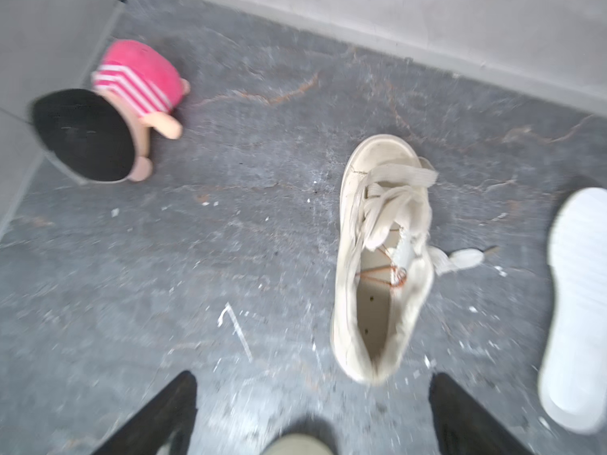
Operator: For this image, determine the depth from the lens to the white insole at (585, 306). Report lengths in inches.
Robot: 10.9 in
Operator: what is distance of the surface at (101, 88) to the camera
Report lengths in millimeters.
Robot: 332 mm
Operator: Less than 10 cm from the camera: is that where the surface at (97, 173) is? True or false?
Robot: false
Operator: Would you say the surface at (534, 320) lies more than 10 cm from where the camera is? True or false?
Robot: true
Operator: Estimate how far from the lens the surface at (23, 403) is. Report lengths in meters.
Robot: 0.351 m
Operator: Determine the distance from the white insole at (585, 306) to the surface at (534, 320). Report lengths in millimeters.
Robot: 52 mm
